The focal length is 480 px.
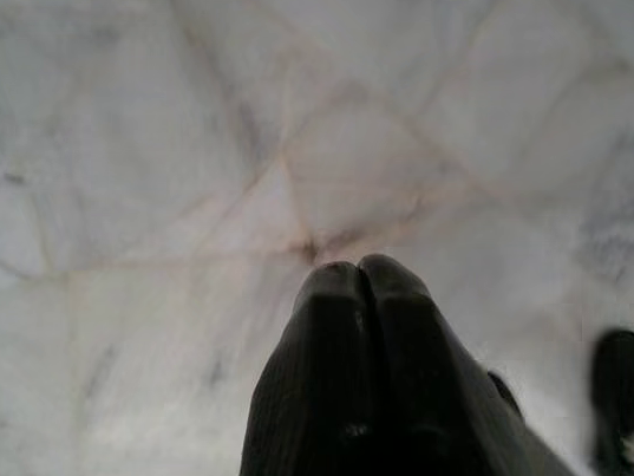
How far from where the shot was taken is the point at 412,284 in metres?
0.081

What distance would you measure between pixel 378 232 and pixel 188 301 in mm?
293

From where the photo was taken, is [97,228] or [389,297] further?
[97,228]

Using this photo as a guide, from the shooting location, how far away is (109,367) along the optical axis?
0.695 meters

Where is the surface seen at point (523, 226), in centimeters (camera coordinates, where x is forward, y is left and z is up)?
(65.1, -28.4, 1.7)

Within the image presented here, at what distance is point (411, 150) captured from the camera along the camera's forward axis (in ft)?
2.229

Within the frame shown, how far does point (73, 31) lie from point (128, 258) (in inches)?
16.85

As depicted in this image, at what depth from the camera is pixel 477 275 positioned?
25.63 inches

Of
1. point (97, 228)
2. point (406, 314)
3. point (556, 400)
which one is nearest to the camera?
point (406, 314)

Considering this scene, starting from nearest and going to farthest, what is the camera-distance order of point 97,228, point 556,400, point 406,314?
point 406,314 → point 556,400 → point 97,228

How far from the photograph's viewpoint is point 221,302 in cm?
68.9

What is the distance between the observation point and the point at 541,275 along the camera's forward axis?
0.643m

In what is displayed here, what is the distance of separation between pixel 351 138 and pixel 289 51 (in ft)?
0.549

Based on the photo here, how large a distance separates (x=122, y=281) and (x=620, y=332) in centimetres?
69.9

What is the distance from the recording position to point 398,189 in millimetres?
675

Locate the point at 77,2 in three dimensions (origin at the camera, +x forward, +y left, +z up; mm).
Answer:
(835, 420, 411)

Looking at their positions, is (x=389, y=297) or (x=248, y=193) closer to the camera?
(x=389, y=297)

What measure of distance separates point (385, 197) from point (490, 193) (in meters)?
0.145

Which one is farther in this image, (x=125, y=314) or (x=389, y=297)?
(x=125, y=314)

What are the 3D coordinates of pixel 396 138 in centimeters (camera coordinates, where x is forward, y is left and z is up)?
(68.4, -11.3, 14.3)

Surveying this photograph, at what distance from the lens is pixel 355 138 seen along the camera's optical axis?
0.691 metres

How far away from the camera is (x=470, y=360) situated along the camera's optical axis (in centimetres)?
6.8

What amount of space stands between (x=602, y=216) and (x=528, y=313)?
0.549ft
